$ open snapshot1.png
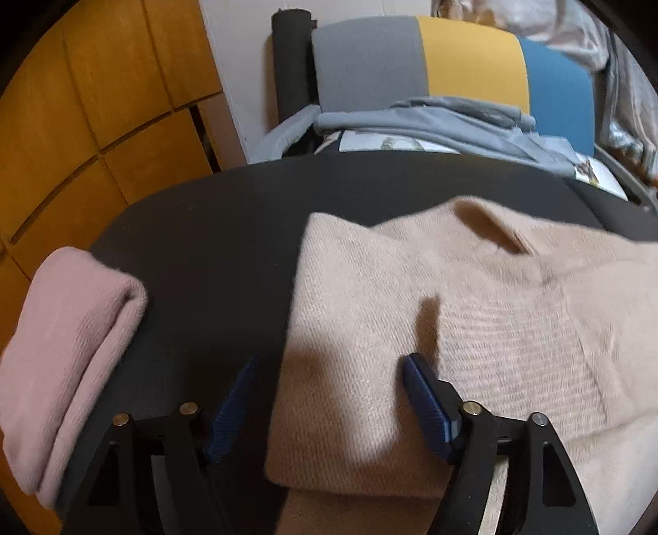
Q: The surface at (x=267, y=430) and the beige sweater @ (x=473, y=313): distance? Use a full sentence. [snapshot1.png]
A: The actual distance between the surface at (x=267, y=430) and the beige sweater @ (x=473, y=313) is close to 119 millimetres.
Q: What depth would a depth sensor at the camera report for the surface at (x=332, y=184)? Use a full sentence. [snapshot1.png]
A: Along the camera's viewing axis, the surface at (x=332, y=184) is 258 millimetres out.
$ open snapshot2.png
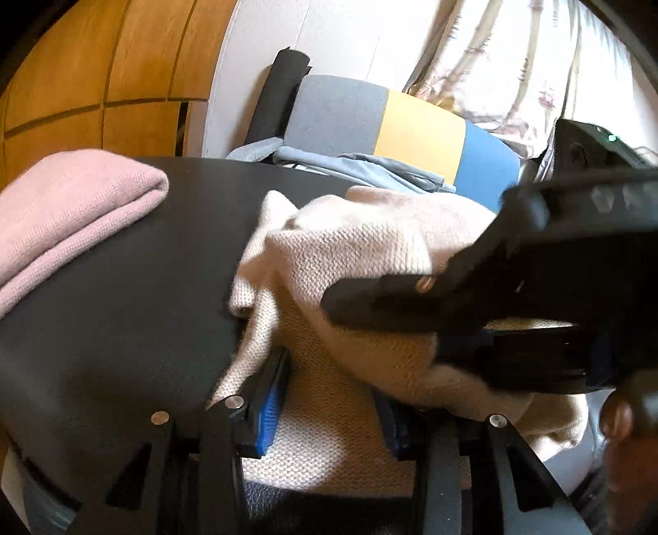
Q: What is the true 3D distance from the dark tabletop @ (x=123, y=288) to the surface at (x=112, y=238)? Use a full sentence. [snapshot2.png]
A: The vector from the dark tabletop @ (x=123, y=288) to the surface at (x=112, y=238) has a length of 89 millimetres.
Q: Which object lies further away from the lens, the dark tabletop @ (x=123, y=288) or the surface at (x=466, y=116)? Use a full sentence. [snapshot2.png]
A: Looking at the dark tabletop @ (x=123, y=288) and the surface at (x=466, y=116), the one further back is the surface at (x=466, y=116).
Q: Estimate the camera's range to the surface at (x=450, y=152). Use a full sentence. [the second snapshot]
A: The surface at (x=450, y=152) lies at roughly 867 millimetres from the camera.
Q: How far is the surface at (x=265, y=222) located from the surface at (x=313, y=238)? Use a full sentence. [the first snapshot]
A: The surface at (x=265, y=222) and the surface at (x=313, y=238) are 97 millimetres apart.
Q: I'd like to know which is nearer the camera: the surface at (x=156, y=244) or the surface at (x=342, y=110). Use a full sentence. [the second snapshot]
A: When the surface at (x=156, y=244) and the surface at (x=342, y=110) are compared by distance to the camera, the closer is the surface at (x=156, y=244).
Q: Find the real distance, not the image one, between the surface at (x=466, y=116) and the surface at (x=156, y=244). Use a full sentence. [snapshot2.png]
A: The surface at (x=466, y=116) and the surface at (x=156, y=244) are 1319 millimetres apart.
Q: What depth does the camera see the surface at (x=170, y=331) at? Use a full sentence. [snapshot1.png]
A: Relative to the camera, the surface at (x=170, y=331) sits at a depth of 164 millimetres.
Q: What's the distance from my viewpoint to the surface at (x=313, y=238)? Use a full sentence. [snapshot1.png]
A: The distance from the camera to the surface at (x=313, y=238) is 155 millimetres.
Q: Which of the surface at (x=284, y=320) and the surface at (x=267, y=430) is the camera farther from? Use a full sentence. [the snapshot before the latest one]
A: From the camera's viewpoint, the farther of the surface at (x=284, y=320) and the surface at (x=267, y=430) is the surface at (x=284, y=320).
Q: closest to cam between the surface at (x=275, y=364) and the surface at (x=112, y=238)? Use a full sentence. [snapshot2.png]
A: Between the surface at (x=275, y=364) and the surface at (x=112, y=238), the one that comes first in depth is the surface at (x=275, y=364).
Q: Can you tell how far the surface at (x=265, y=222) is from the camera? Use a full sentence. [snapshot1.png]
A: Relative to the camera, the surface at (x=265, y=222) sits at a depth of 231 millimetres.
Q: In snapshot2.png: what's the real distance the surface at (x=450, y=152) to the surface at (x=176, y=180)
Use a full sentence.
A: The 3D distance between the surface at (x=450, y=152) and the surface at (x=176, y=180) comes to 1014 millimetres.
